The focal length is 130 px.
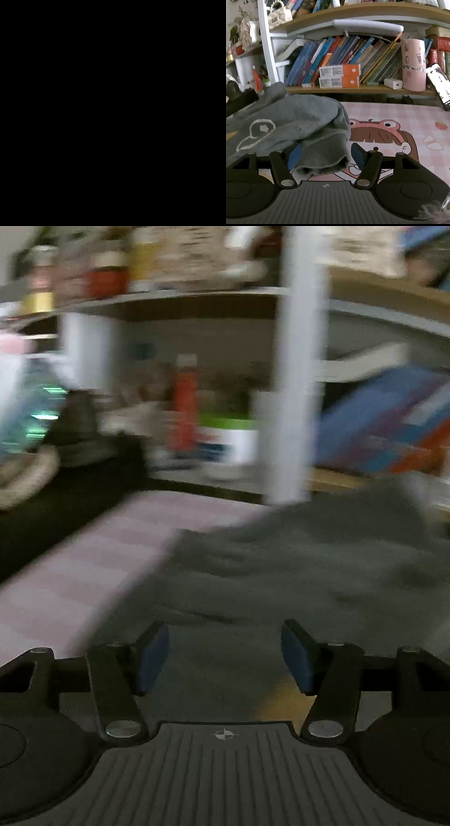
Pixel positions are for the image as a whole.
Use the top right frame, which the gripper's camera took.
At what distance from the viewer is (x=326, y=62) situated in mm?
480

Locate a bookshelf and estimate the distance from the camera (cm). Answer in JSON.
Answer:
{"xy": [346, 89], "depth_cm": 44.5}

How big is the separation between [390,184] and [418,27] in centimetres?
62.3

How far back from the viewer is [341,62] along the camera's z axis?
469 millimetres

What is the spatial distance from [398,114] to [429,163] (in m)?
0.174

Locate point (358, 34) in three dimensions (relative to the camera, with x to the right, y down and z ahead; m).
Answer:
(0.080, -0.278, 0.405)

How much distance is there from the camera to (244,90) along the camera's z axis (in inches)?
23.12

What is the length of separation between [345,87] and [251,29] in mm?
520

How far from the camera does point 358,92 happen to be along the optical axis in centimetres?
43.5

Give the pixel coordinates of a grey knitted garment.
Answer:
[281, 127]

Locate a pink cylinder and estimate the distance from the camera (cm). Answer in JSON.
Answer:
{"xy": [413, 65], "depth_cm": 32.2}

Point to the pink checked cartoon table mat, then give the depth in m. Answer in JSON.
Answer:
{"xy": [407, 123], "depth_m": 0.272}

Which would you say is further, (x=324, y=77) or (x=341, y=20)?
(x=324, y=77)

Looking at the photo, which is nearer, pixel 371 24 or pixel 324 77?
pixel 371 24

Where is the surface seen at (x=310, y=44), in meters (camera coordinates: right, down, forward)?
(-0.111, -0.287, 0.481)

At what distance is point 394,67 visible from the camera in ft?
1.358

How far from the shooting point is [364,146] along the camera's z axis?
0.739 ft

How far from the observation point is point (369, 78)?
457 mm

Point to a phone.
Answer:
(443, 86)

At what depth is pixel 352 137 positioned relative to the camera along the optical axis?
25.3 cm

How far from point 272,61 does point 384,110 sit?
1.546ft

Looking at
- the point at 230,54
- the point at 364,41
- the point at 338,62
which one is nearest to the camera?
the point at 364,41
